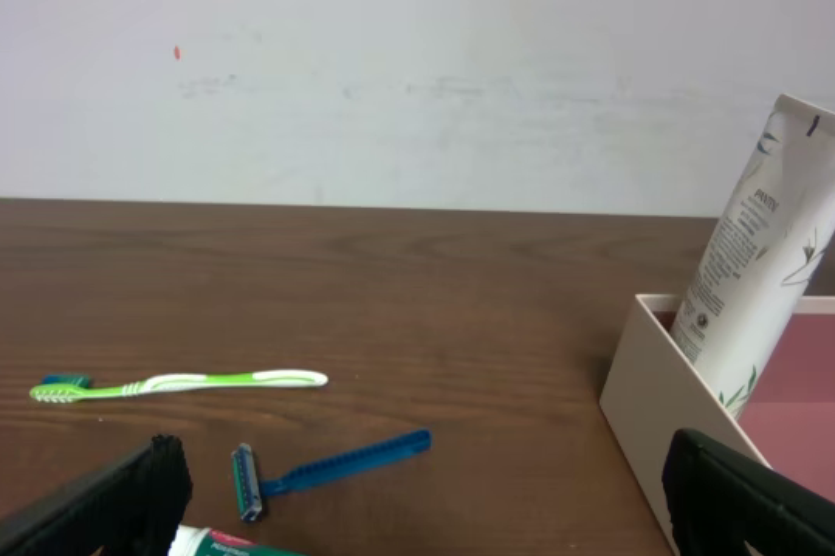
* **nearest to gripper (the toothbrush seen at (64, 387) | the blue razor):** the blue razor
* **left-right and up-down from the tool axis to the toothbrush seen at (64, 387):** left: 23.1 cm / down: 13.7 cm
